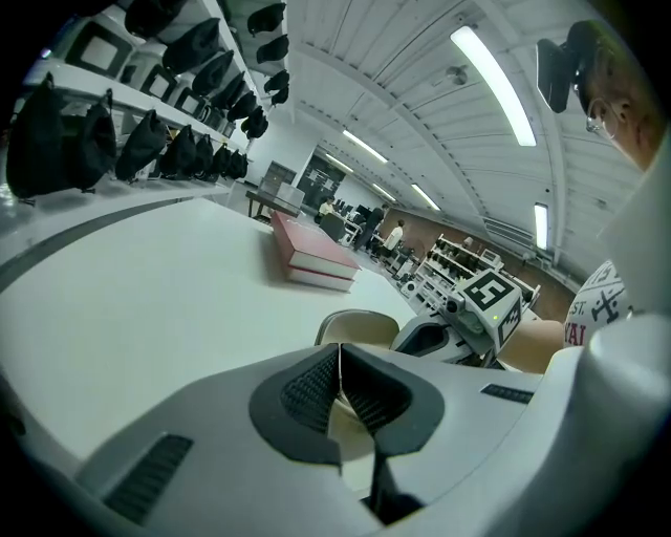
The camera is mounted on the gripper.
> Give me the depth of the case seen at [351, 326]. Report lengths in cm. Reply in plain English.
Depth: 20.7 centimeters.
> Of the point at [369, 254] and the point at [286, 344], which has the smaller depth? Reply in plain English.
The point at [286, 344] is closer.
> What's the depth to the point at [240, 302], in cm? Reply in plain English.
It's roughly 19.4 centimeters from the lens.
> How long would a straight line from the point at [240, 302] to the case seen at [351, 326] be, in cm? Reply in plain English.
It comes to 15.5 centimeters.
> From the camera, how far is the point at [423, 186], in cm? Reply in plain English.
Close to 407.9 centimeters.
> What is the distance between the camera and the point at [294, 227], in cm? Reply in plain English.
About 37.0 centimeters from the camera.
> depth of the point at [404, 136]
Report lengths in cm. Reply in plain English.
It's roughly 250.9 centimeters from the lens.
